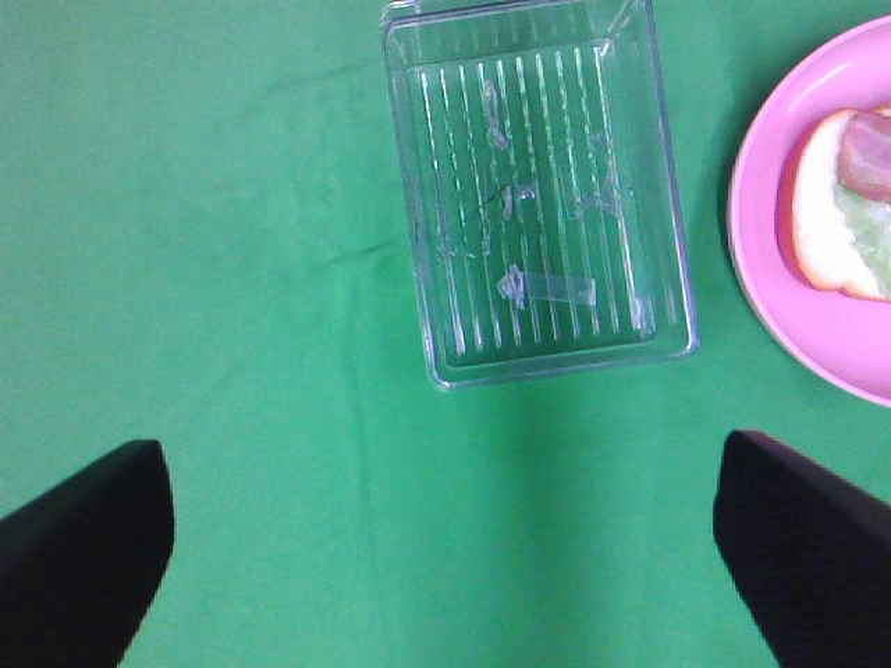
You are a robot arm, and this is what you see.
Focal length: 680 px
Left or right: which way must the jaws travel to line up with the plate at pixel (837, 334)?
right
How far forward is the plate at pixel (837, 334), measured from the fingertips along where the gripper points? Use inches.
9.5in
